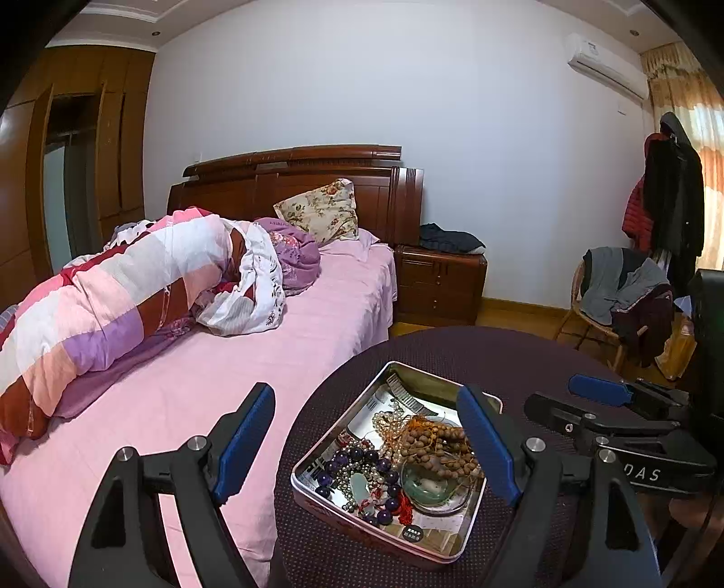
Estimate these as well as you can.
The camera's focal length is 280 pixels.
(1) If I'm looking through this camera, how far away is the spot at pixel (364, 253)?
a. 66 cm
b. 139 cm
Solution: b. 139 cm
(2) Depth-wise, the spot at pixel (483, 194) or the spot at pixel (203, 224): which comes first?
a. the spot at pixel (203, 224)
b. the spot at pixel (483, 194)
Solution: a. the spot at pixel (203, 224)
(3) Estimate how far from the lens the spot at pixel (309, 304) is.
a. 140 cm
b. 214 cm
c. 91 cm
Solution: c. 91 cm
(4) Give the depth of the spot at pixel (326, 198) relative to the camera.
a. 77 cm
b. 149 cm
Solution: b. 149 cm
(5) Camera-to-spot at pixel (264, 139) range?
a. 168 cm
b. 85 cm
Solution: a. 168 cm
(6) Please report the distance between the lens and the spot at pixel (375, 181).
a. 155 cm
b. 288 cm
Solution: a. 155 cm
